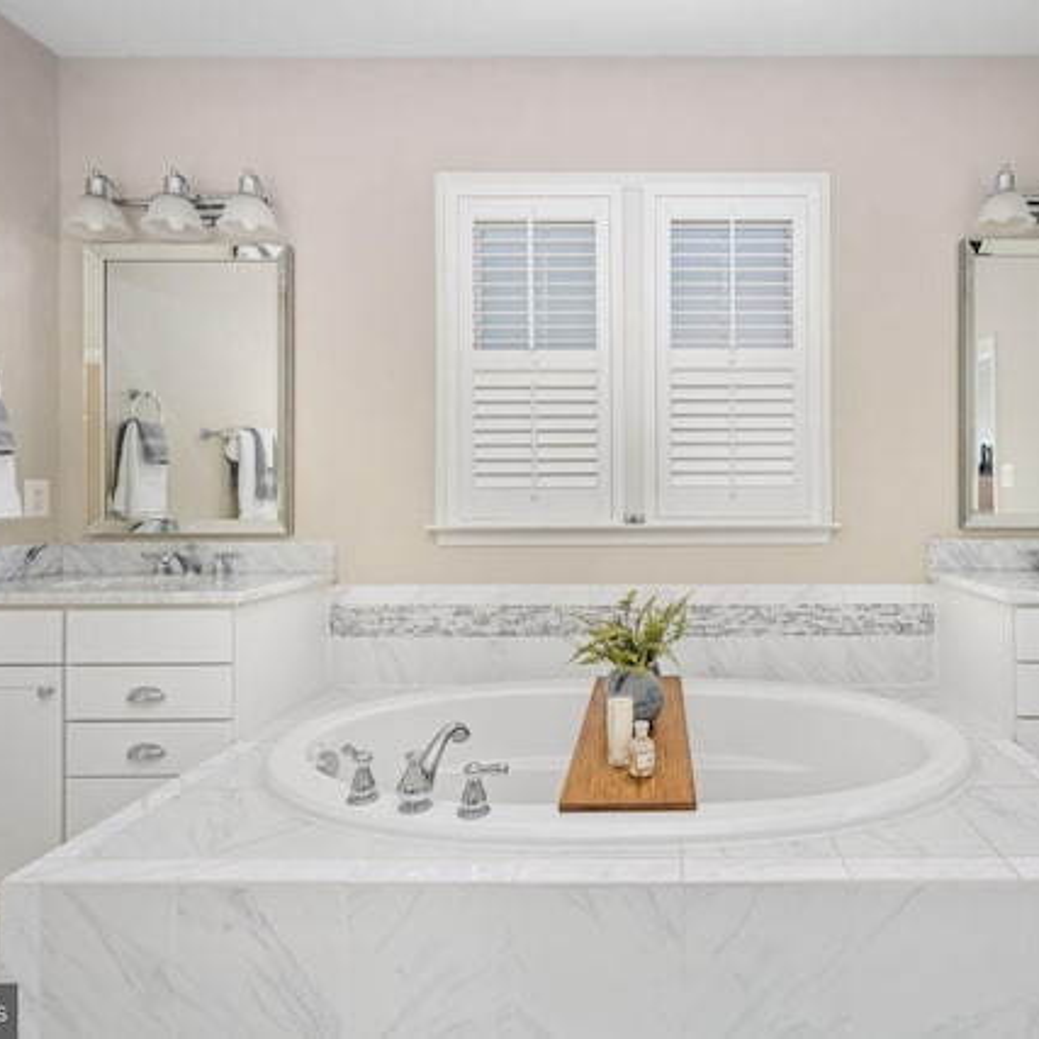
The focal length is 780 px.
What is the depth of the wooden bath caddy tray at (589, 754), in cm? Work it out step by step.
Edge pixels: (557, 801), (698, 801)
Actual size ≈ 28.2 cm
Size in the image = 698 - 557 = 141 px
Distance = focal length × actual size / size in the image = 780 × 28.2 / 141 = 156.0 cm
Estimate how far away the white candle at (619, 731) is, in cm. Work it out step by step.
Edge pixels: (619, 694), (619, 768)
Actual size ≈ 16.1 cm
Size in the image = 768 - 694 = 74 px
Distance = focal length × actual size / size in the image = 780 × 16.1 / 74 = 169.7 cm
